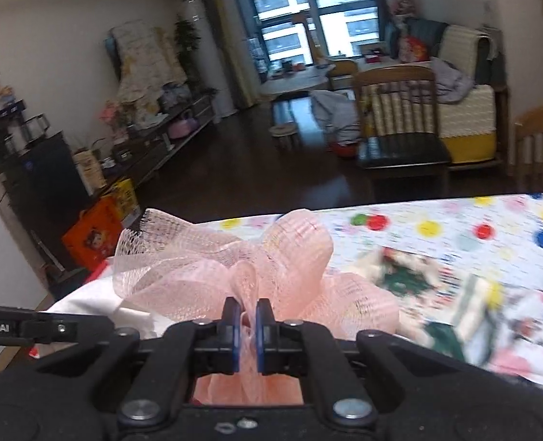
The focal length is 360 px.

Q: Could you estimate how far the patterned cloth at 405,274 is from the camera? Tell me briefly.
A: Somewhere near 0.45 metres.
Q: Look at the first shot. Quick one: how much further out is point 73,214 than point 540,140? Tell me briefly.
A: About 1.33 metres.
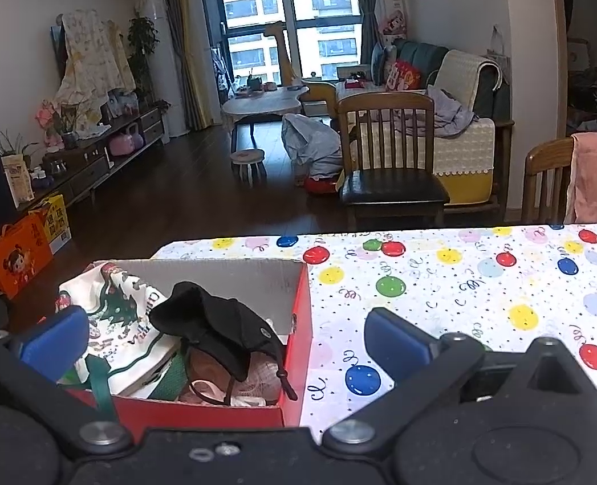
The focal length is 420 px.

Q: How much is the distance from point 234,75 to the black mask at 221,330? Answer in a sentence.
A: The distance is about 5.00 metres.
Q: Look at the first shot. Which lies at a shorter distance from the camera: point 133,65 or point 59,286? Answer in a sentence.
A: The closer one is point 59,286.
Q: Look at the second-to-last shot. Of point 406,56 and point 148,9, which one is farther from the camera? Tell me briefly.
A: Probably point 148,9.
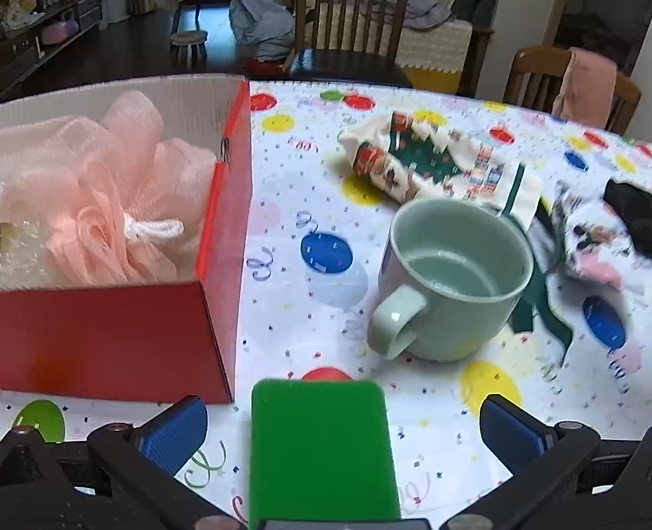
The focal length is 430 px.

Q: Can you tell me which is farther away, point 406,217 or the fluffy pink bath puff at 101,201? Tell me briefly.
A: Probably point 406,217.
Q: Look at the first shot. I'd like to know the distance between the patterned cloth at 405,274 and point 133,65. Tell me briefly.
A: Estimated: 3.60 metres.
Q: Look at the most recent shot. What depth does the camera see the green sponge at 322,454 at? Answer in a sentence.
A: The green sponge at 322,454 sits about 0.19 metres away.
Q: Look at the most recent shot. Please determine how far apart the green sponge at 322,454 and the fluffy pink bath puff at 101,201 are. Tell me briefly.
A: Somewhere around 0.17 metres.
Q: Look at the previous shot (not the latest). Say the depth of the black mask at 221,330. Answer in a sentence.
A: I'd say 0.36 metres.
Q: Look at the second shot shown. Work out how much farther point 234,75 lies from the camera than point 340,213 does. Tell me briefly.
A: By about 2.34 metres.
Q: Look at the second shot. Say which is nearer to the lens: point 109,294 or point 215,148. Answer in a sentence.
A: Point 109,294 is closer to the camera.
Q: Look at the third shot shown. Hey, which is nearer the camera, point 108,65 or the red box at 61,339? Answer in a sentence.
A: I'd say the red box at 61,339.
